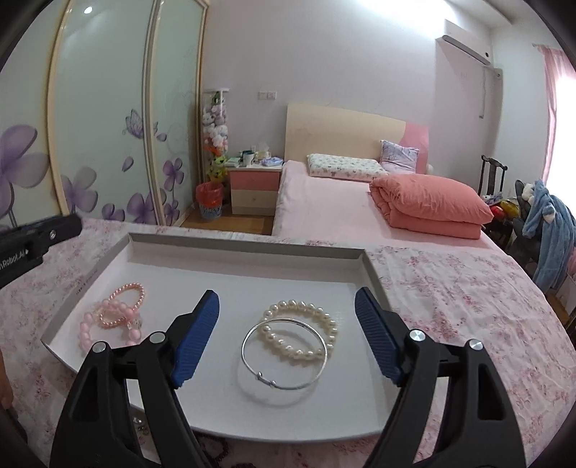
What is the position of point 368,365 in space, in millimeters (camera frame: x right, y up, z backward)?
(71, -116, -161)

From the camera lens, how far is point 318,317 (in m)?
0.204

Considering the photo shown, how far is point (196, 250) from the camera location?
267mm

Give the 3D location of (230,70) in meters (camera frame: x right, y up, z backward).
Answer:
(-0.542, 1.547, -1.644)

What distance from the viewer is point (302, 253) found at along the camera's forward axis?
0.267 meters

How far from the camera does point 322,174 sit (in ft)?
5.398

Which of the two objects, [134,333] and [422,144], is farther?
[422,144]

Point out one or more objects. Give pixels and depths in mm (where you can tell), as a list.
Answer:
- silver bangle (284, 355)
- white pearl bracelet (332, 324)
- dark bead strand (212, 446)
- shallow white tray (252, 252): 267 mm

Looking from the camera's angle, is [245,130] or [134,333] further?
[245,130]

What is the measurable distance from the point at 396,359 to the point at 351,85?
224.4 cm

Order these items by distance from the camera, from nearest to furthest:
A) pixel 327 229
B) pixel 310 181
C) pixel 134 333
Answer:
pixel 134 333, pixel 327 229, pixel 310 181

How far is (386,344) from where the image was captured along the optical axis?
0.073 metres

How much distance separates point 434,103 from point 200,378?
2.683 meters

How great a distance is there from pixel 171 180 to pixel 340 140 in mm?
1518

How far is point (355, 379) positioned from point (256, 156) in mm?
1988

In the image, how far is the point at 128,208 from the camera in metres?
1.110

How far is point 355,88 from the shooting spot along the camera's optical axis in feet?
5.592

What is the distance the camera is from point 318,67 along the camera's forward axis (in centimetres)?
162.7
